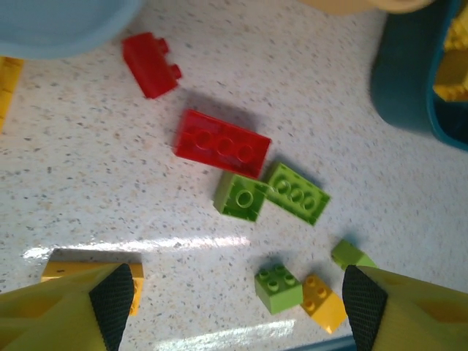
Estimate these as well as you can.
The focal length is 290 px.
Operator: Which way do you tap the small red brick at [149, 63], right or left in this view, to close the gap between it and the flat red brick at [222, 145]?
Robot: right
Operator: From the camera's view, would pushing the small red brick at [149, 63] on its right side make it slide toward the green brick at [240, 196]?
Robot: no
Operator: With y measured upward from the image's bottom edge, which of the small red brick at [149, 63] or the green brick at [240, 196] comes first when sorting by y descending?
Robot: the small red brick
